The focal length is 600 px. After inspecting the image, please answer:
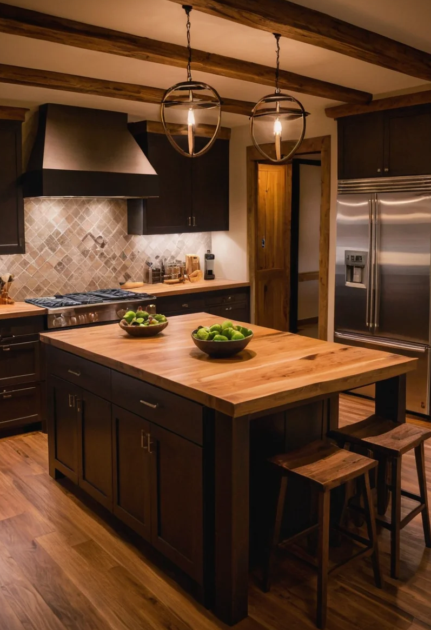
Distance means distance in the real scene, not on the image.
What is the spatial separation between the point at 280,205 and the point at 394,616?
5.57 m

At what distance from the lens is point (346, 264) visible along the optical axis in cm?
556

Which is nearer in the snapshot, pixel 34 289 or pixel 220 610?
pixel 220 610

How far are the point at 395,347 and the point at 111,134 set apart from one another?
3196mm

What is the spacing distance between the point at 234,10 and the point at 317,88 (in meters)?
1.99

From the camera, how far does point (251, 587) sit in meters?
2.79

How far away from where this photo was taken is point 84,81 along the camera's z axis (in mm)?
4487

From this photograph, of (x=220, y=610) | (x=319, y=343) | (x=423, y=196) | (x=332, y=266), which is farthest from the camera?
(x=332, y=266)

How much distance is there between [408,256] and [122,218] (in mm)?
2845

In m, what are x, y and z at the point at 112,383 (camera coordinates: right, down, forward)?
(-0.54, 0.36, 3.19)

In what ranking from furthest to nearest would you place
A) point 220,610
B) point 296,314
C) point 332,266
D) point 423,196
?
point 296,314 > point 332,266 > point 423,196 > point 220,610

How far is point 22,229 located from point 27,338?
3.37 feet

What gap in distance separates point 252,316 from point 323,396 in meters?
3.96

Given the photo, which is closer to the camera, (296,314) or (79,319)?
(79,319)

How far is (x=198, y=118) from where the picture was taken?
116 inches

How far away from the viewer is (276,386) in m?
2.61

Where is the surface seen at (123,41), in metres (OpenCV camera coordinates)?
(-0.53, -1.56, 3.44)

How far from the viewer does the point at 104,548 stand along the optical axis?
10.2 ft

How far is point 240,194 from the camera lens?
678 cm

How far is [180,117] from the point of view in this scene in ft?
9.70

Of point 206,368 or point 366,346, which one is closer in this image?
point 206,368

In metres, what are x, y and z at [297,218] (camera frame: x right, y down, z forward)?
(1.03, -1.22, 7.59)

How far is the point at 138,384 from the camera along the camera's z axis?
117 inches
